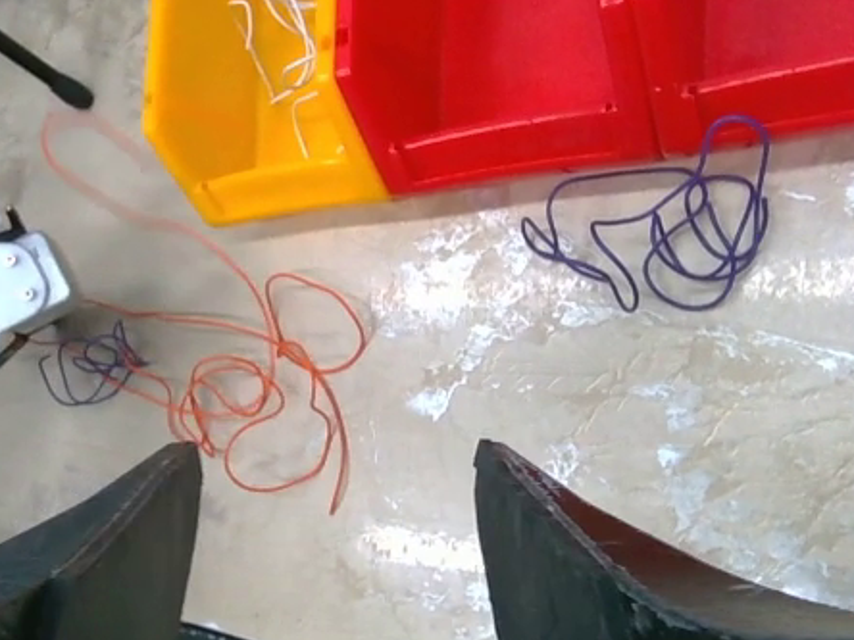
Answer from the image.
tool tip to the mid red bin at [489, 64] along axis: 26.2 cm
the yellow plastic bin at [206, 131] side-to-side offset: 7.2 cm to the left
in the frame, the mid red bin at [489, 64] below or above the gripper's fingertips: above
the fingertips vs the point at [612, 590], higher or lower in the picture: higher
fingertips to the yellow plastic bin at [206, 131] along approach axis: 28.1 cm
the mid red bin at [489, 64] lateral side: right
